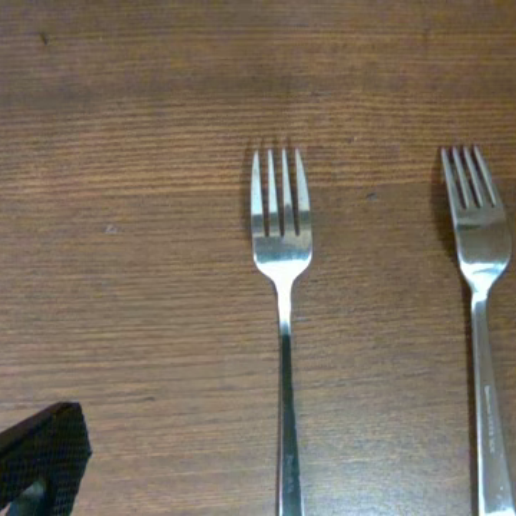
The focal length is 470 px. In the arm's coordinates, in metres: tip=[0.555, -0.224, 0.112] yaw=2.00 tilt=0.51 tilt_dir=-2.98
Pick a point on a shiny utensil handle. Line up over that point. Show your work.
Shiny utensil handle: at (495, 486)
Going straight down, the gripper lands at: (267, 348)
Gap right in the image ≈ 0.108 m
Gap up in the image ≈ -0.067 m
Image right, in the arm's axes = (cos(yaw), sin(yaw)) = (cos(2.00), sin(2.00)) = (-0.416, 0.909)
Image up, in the arm's axes = (-sin(yaw), cos(yaw)) = (-0.909, -0.416)
Move = gap right × image right + gap up × image up = 0.108 × (-0.416, 0.909) + (-0.067) × (-0.909, -0.416) = (0.016, 0.126) m
Goal = tip + move = (0.555, -0.224) + (0.016, 0.126) = (0.571, -0.098) m
Distance to move = √(0.016² + 0.126²) = 0.127 m
Lined up to begin with (within 0.02 m)? 0.127 ≥ 0.02, so no
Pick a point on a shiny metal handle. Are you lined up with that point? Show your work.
Shiny metal handle: at (287, 456)
Going straight down, the gripper lands at: (267, 348)
Gap right in the image ≈ 0.009 m
Gap up in the image ≈ -0.048 m
Image right, in the arm's axes = (cos(yaw), sin(yaw)) = (cos(2.00), sin(2.00)) = (-0.416, 0.909)
Image up, in the arm's axes = (-sin(yaw), cos(yaw)) = (-0.909, -0.416)
Move = gap right × image right + gap up × image up = 0.009 × (-0.416, 0.909) + (-0.048) × (-0.909, -0.416) = (0.040, 0.028) m
Goal = tip + move = (0.555, -0.224) + (0.040, 0.028) = (0.595, -0.196) m
Distance to move = √(0.040² + 0.028²) = 0.049 m
Lined up (within 0.02 m)? 0.049 ≥ 0.02, so no
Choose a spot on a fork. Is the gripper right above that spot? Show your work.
Fork: at (478, 209)
Going straight down, the gripper lands at: (267, 348)
Gap right in the image ≈ 0.094 m
Gap up in the image ≈ 0.063 m
Image right, in the arm's axes = (cos(yaw), sin(yaw)) = (cos(2.00), sin(2.00)) = (-0.416, 0.909)
Image up, in the arm's axes = (-sin(yaw), cos(yaw)) = (-0.909, -0.416)
Move = gap right × image right + gap up × image up = 0.094 × (-0.416, 0.909) + 0.063 × (-0.909, -0.416) = (-0.096, 0.059) m
Goal = tip + move = (0.555, -0.224) + (-0.096, 0.059) = (0.459, -0.165) m
Distance to move = √((-0.096)² + 0.059²) = 0.113 m
Lined up (within 0.02 m)? 0.113 ≥ 0.02, so no
